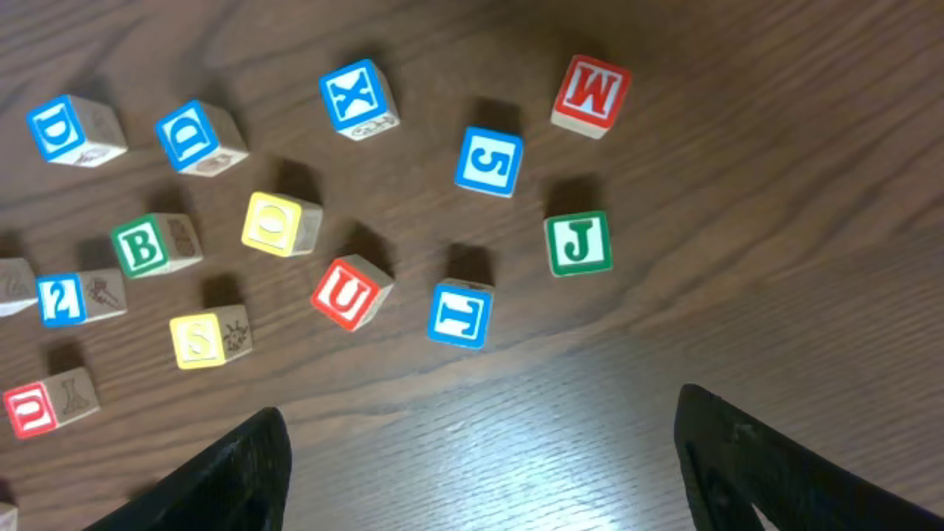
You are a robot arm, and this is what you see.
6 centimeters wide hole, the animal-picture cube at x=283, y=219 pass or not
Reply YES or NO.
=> YES
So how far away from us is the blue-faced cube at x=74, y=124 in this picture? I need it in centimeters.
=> 26.9
